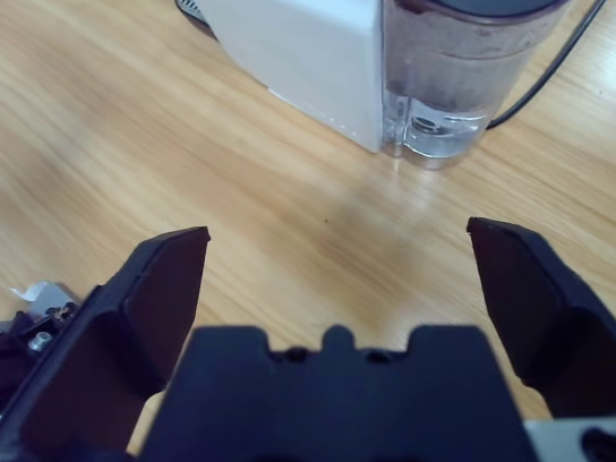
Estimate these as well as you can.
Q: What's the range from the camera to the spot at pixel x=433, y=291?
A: 267 mm or so.
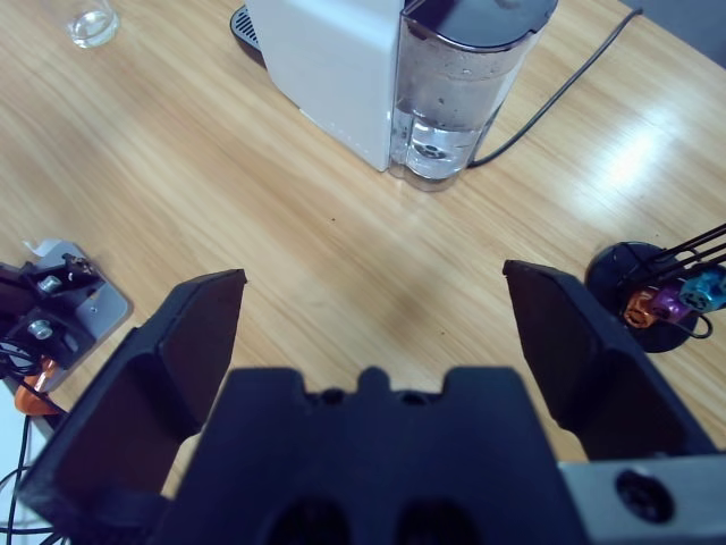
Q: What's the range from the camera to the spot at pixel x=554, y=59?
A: 409 mm or so.
